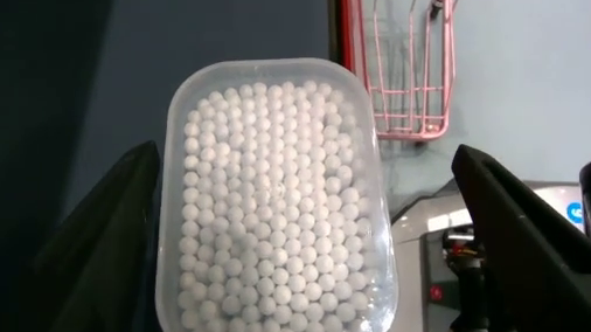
(1) How far into the scene is the pink cart at x=409, y=37, counting from the camera? (Unit: centimetres) No need to be exact.
Solution: The pink cart at x=409, y=37 sits about 126 cm away.
(2) Please report the distance between the lens and the spot at x=29, y=64. (Unit: centimetres) No need to be exact.
Solution: The depth is 22 cm.
(3) distance from camera to the spot at x=518, y=75? (Unit: centimetres) No need to be exact.
Solution: Approximately 135 cm.
(4) The spot at x=372, y=206 is it farther from camera than the spot at x=167, y=4?
Solution: Nope.
(5) how far is it the spot at x=63, y=5 to the pink cart at x=409, y=37
(Unit: centimetres) No need to be exact.
Solution: approx 118 cm
(6) Tell me how far it is between the spot at x=29, y=64 and the spot at x=9, y=171. (Unit: centimetres) No need to be exact.
Solution: 7 cm
(7) distance camera the spot at x=63, y=5
(Unit: centimetres) No need to be exact.
Solution: About 24 cm.
(8) Is the separation between the spot at x=9, y=171 and the camera under 10 cm?
Solution: Nope.
